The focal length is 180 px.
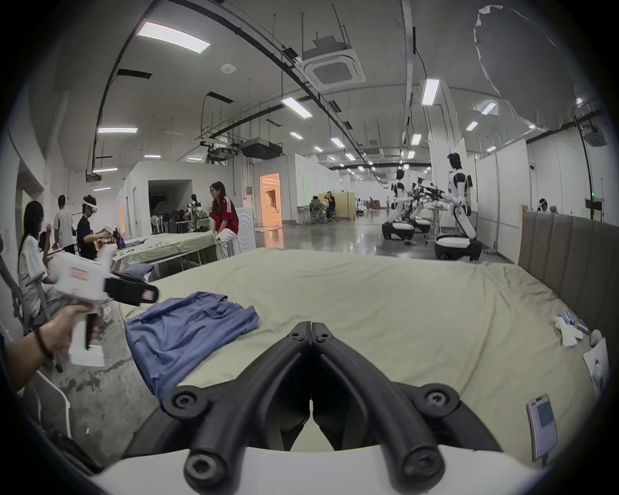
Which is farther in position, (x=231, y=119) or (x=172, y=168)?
(x=231, y=119)

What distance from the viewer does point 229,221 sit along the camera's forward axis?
91.80 inches

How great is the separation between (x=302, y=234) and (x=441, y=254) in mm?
4083

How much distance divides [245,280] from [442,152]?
6623 mm

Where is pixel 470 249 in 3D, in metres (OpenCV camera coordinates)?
(2.139, 0.029, 1.819)

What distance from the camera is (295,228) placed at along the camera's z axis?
275.16 inches

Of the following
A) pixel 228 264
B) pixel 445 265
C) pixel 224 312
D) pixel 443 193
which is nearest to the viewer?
pixel 224 312

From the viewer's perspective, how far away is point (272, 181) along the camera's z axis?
797.3 centimetres

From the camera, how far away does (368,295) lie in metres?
0.622

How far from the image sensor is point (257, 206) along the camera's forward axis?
8244 mm

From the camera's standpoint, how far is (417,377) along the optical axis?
254 millimetres

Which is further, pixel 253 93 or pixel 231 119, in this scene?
pixel 231 119

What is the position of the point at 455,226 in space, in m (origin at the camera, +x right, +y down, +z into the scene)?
(3.833, -0.568, 3.794)

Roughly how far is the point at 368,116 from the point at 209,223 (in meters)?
7.854

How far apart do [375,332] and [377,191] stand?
831.6 centimetres

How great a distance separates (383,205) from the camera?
7679 millimetres

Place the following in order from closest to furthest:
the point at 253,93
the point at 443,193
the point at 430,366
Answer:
the point at 430,366
the point at 443,193
the point at 253,93

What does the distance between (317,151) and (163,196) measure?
763.1 cm

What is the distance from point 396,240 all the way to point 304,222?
464.2cm

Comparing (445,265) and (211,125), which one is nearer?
(445,265)

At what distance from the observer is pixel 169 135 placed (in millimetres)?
5241

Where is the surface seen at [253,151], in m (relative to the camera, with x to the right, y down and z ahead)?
(-2.248, -3.904, 6.557)

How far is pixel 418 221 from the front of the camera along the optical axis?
4.379 m
